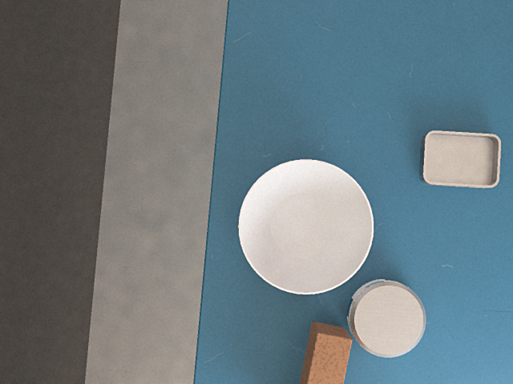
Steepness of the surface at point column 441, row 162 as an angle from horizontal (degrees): 0 deg
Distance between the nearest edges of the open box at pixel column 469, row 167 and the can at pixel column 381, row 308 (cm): 12 centimeters
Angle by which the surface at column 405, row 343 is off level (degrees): 0 deg
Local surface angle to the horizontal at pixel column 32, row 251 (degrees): 90 deg
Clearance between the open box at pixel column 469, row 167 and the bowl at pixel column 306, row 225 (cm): 8 centimeters
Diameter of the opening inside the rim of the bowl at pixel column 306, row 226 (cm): 14 centimeters
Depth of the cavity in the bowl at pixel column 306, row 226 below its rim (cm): 5 centimeters
